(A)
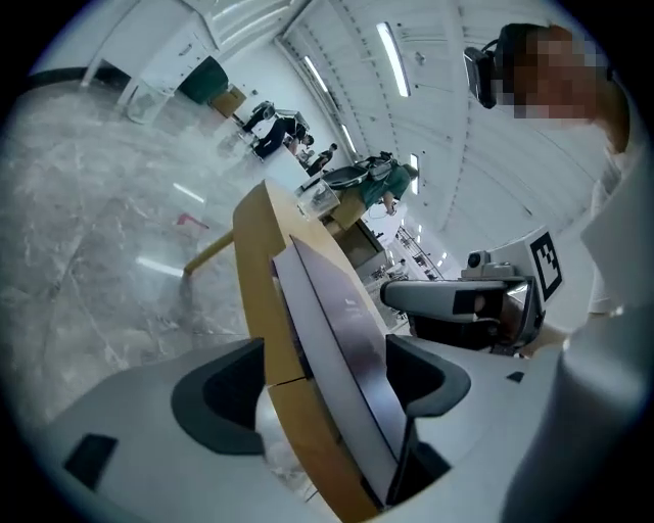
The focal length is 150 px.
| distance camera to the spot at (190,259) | 49.7 centimeters. |
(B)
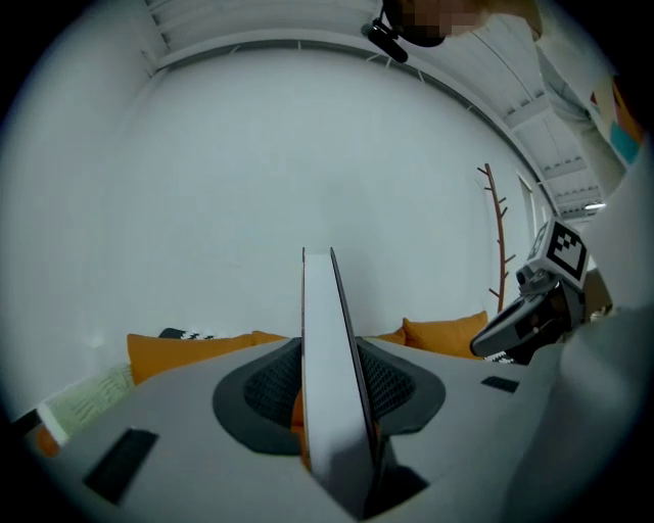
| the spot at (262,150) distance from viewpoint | 58.9 centimeters. |
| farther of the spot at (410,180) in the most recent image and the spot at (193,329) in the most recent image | The spot at (410,180) in the most recent image. |
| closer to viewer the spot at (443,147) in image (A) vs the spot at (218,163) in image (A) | The spot at (218,163) in image (A). |
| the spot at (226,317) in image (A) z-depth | 53.4 centimeters. |
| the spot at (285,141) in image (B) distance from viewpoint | 60.7 centimeters. |
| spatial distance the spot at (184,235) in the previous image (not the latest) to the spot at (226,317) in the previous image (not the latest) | 39.5 centimeters. |
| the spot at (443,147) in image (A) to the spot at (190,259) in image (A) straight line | 373.0 centimeters. |
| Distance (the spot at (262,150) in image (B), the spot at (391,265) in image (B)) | 79.3 centimeters. |
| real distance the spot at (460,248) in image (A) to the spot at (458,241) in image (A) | 25.7 centimeters. |
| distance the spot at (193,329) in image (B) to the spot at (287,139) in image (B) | 97.2 centimeters. |
